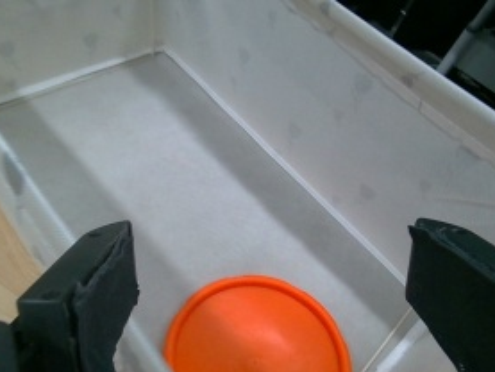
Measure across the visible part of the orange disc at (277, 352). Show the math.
True size ≈ 15.2 cm
Opposite edges: (165, 352), (347, 352)
Size in pixels = 347 − 165 = 182 px
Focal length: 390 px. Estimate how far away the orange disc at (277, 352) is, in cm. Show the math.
Distance = focal length × true size / size in pixels = 390 × 15.2 / 182 = 32.6 cm
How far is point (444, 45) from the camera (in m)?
1.817
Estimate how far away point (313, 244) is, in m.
0.402
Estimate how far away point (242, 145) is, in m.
0.454
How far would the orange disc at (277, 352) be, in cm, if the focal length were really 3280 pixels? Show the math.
Distance = focal length × true size / size in pixels = 3280 × 15.2 / 182 = 273.9 cm
